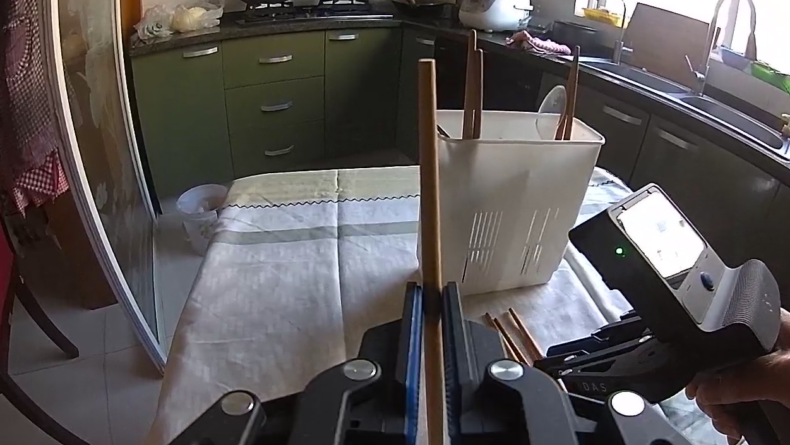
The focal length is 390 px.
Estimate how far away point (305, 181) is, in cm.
50.6
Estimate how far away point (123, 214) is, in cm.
90.7
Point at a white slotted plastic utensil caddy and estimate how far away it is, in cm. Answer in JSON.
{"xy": [511, 189], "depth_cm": 29.3}
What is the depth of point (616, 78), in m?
1.023
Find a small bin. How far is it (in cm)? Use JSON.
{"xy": [199, 206], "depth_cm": 139.4}
